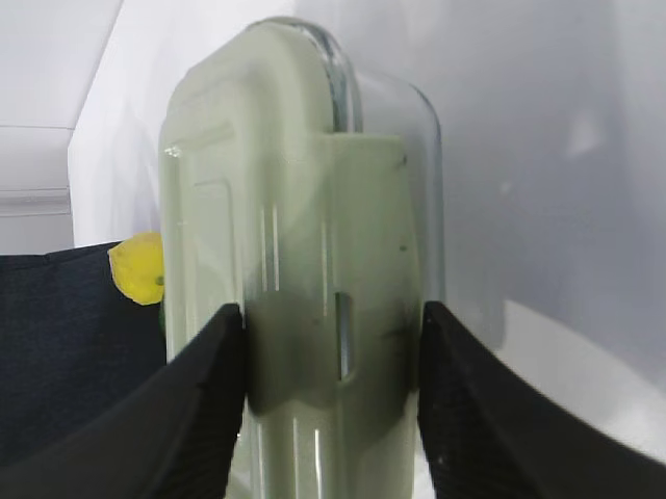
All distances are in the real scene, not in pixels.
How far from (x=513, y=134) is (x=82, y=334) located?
1.196ft

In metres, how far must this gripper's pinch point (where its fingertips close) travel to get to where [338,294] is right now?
0.027

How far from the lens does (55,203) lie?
3.825 feet

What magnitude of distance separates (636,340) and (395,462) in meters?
0.056

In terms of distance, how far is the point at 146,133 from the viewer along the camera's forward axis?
17.48 inches

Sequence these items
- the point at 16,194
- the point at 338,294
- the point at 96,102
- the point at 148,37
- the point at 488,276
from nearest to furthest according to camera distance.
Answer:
1. the point at 338,294
2. the point at 488,276
3. the point at 148,37
4. the point at 96,102
5. the point at 16,194

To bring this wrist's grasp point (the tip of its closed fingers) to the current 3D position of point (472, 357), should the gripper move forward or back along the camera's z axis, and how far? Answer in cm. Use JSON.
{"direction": "back", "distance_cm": 3.0}

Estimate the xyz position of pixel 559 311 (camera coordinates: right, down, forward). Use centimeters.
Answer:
(5.3, 1.9, 12.1)

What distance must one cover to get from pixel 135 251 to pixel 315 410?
300 mm

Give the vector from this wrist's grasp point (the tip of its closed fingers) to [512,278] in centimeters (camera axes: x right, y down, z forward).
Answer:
(4.7, -1.3, 1.3)

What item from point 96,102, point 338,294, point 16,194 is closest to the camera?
point 338,294

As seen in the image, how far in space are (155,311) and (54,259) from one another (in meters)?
0.093

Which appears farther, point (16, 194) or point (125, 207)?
point (16, 194)

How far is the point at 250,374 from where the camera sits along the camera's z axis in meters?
0.112

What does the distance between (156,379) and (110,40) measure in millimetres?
544

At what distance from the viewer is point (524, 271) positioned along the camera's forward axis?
0.130m

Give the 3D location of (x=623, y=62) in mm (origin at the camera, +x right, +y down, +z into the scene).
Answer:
(59, -34, 105)

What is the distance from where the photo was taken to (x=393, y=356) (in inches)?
4.16

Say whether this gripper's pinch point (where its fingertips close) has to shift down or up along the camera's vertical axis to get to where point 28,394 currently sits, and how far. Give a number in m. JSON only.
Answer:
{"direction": "down", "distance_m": 0.086}

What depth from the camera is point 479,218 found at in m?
0.142

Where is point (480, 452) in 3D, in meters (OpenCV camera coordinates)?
(0.021, 0.032, 0.074)

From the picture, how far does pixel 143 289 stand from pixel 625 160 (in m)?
0.326

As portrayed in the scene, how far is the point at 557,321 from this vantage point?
122mm

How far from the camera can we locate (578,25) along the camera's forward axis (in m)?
0.114

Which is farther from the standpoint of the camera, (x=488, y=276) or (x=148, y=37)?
(x=148, y=37)

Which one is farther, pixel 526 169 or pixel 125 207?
pixel 125 207

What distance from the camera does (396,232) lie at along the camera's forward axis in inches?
4.08
